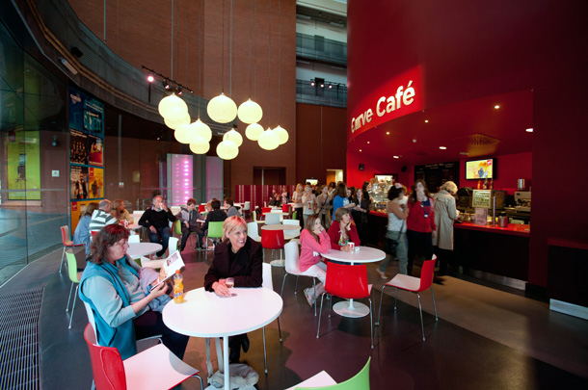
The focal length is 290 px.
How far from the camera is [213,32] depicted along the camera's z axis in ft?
44.3

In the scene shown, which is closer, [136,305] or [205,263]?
[136,305]

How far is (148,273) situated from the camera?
7.98 ft

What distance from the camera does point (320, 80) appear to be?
16.0 meters

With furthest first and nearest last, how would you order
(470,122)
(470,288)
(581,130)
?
(470,122)
(470,288)
(581,130)

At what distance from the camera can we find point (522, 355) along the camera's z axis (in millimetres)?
2779

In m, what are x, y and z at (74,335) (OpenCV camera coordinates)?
(-2.35, 1.51, 3.11)

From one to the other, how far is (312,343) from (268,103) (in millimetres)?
13332

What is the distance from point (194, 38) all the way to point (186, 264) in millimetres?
11093

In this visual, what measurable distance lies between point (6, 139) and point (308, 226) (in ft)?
20.1

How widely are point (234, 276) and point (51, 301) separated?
11.0 feet

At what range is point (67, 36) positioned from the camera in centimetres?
545

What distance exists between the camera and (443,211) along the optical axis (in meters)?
5.15

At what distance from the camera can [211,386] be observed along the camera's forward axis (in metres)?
2.24

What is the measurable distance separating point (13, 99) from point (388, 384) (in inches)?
299

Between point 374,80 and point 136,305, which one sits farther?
point 374,80

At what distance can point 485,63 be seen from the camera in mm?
4148

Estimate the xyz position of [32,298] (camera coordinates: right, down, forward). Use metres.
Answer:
(-3.75, 1.48, 4.16)

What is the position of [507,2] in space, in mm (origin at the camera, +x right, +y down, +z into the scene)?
(2911, -2628, 3959)

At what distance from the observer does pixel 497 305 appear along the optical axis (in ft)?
12.9

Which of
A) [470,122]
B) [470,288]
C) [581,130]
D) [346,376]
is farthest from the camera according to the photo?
[470,122]

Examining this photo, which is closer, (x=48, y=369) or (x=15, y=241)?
(x=48, y=369)

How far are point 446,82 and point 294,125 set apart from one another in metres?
11.2
